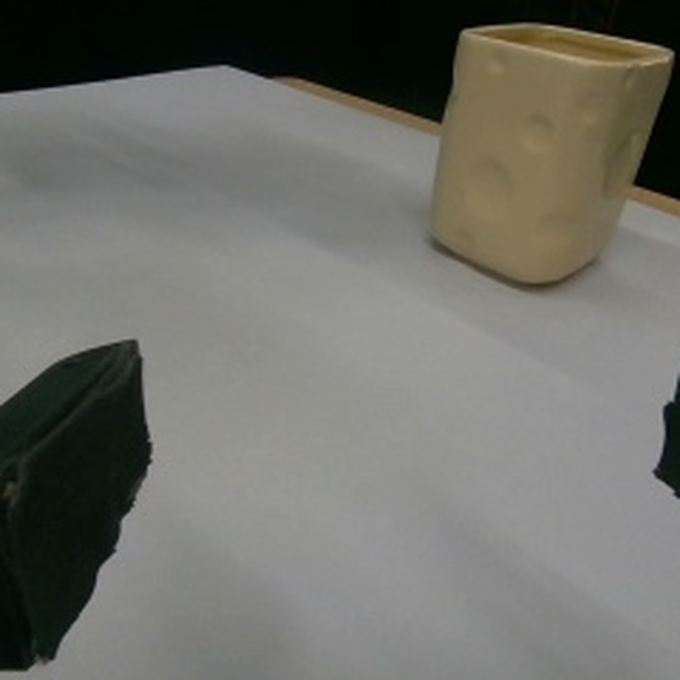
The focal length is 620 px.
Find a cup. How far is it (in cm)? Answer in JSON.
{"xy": [551, 151], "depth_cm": 27.4}
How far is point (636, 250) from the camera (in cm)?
36.9
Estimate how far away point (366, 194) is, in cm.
41.0
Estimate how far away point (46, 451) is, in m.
0.065
